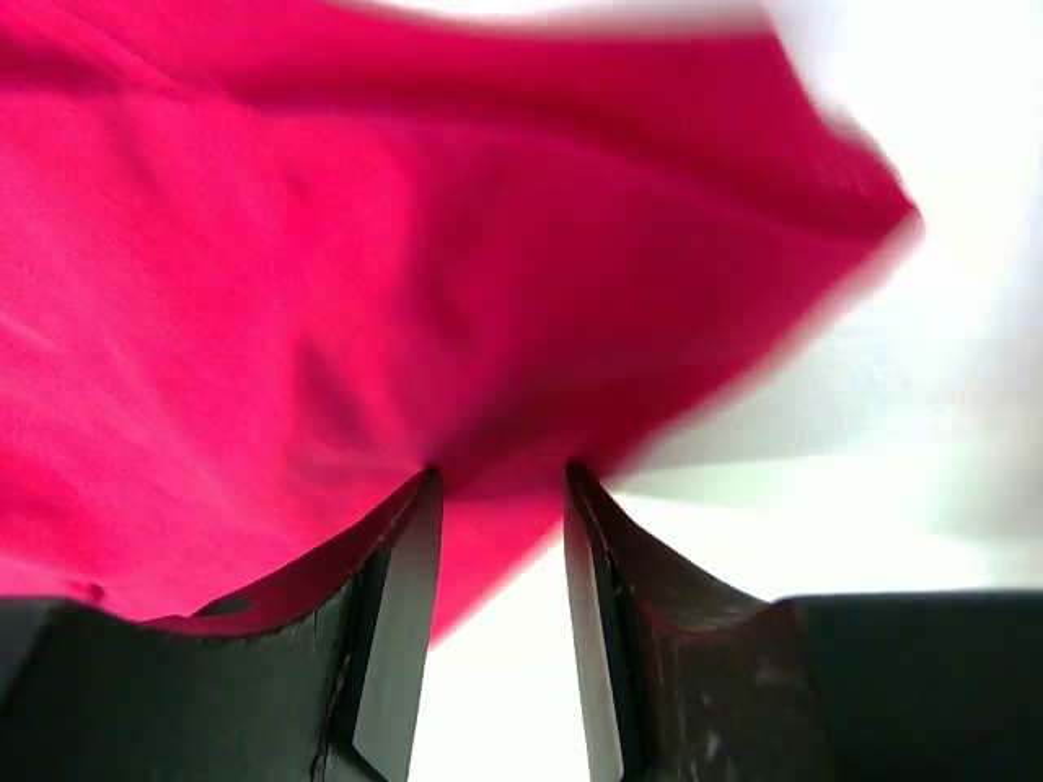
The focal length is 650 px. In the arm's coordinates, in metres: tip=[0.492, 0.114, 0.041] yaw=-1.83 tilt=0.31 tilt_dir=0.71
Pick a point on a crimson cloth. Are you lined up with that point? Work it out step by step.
Crimson cloth: at (326, 294)
Where the gripper would land: (502, 478)
Offset right in the image ≈ -0.033 m
Offset up in the image ≈ 0.046 m
Image right, in the arm's axes = (cos(yaw), sin(yaw)) = (cos(-1.83), sin(-1.83)) = (-0.256, -0.967)
Image up, in the arm's axes = (-sin(yaw), cos(yaw)) = (0.967, -0.256)
Move = offset right × image right + offset up × image up = -0.033 × (-0.256, -0.967) + 0.046 × (0.967, -0.256) = (0.053, 0.020) m
New position = tip + move = (0.492, 0.114) + (0.053, 0.020) = (0.545, 0.134) m
Distance to move = √(0.053² + 0.020²) = 0.057 m
Lined up (within 0.02 m)? 0.057 ≥ 0.02, so no
